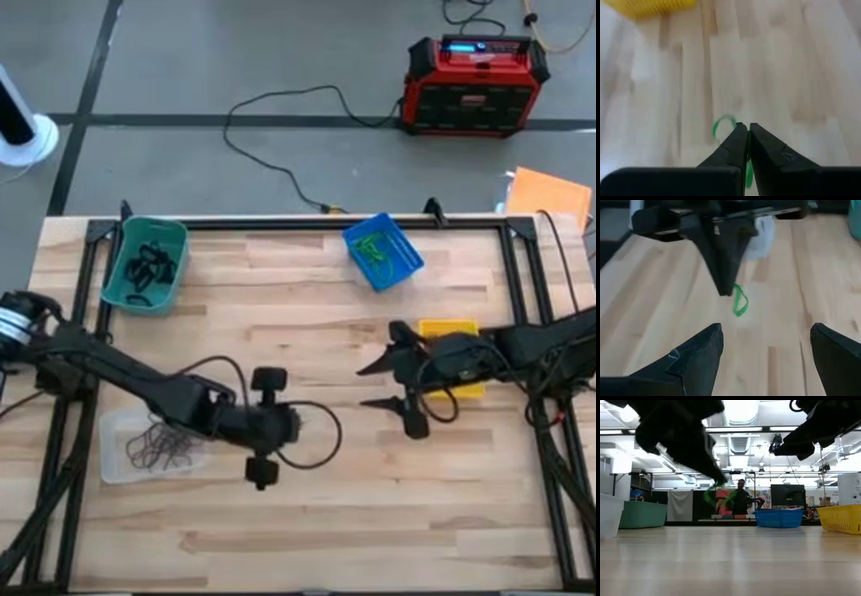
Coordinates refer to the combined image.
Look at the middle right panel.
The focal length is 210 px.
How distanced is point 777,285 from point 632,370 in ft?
0.81

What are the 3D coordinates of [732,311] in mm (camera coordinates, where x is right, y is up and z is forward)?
(4, -21, 325)

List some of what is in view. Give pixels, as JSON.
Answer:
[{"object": "bright green rubber band", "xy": [740, 304]}]

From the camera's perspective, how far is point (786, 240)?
1.499 feet

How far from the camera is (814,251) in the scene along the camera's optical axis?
421mm

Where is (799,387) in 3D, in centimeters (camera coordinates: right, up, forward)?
(8.1, -10.4, 23.7)

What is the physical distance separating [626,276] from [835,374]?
1.312ft

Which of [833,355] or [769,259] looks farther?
[769,259]

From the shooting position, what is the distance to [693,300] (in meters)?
0.35

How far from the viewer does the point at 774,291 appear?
349mm

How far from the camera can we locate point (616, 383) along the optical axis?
3.6 cm

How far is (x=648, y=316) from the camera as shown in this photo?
331 millimetres

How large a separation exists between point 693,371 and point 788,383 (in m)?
0.21

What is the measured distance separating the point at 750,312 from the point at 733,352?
0.07 meters

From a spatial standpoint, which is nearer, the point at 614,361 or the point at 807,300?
the point at 614,361

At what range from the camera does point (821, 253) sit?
0.41 meters

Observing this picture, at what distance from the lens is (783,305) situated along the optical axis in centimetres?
32.6

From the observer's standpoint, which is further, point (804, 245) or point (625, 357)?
point (804, 245)
